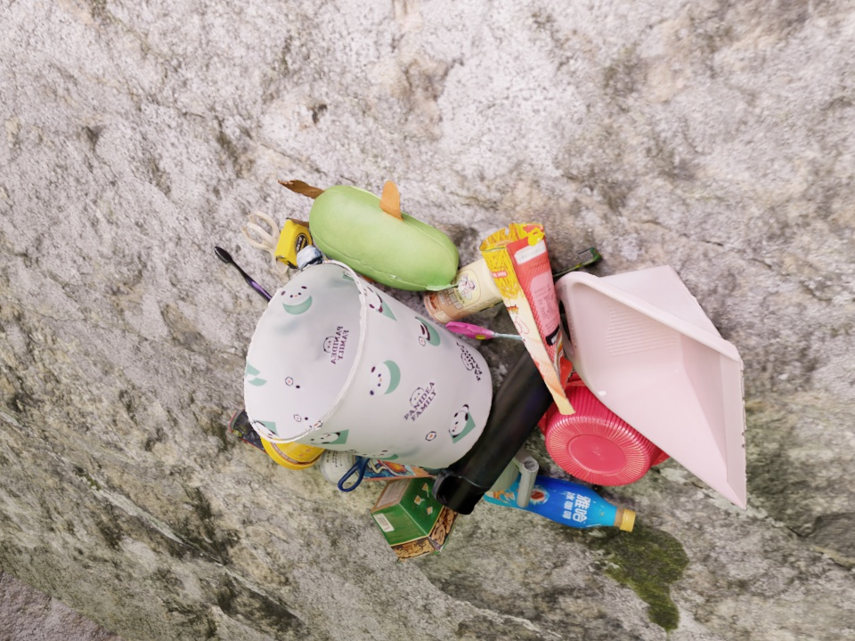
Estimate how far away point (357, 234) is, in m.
0.962
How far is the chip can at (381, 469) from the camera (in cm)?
134.6
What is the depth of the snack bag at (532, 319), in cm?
94.2
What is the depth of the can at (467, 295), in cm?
102.1
